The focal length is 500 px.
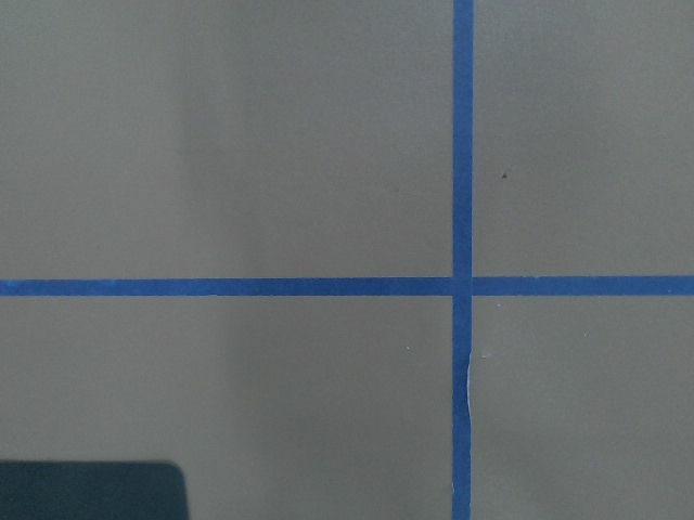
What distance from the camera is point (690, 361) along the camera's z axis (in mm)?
253

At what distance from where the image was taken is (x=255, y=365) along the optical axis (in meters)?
0.286

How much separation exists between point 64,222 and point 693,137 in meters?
0.341

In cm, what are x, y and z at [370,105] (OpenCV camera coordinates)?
(1.2, -8.0, 26.3)

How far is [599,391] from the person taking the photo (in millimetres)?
261

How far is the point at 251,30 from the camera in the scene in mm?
267

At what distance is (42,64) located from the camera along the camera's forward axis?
286 millimetres

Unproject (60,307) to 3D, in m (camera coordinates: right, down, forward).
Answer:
(-0.173, 0.029, 0.300)

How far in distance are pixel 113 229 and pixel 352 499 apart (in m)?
0.209

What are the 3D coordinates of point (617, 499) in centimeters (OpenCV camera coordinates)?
(14.4, 12.9, 26.6)

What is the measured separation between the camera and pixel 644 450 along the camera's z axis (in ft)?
0.857

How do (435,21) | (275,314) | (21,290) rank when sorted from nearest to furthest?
(435,21) → (275,314) → (21,290)

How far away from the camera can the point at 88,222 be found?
29.2 cm

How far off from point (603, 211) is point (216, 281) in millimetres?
209

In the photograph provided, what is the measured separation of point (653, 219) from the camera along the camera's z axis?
0.249 m

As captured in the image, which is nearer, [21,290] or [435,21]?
[435,21]

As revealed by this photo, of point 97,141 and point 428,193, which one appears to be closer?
point 428,193

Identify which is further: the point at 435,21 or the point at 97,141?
the point at 97,141

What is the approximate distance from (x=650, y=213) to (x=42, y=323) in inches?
13.60

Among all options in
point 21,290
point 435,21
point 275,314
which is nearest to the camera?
point 435,21

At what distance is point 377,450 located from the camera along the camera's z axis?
28.1 cm

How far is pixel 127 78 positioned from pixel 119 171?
0.052m

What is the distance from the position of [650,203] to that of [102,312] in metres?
0.306
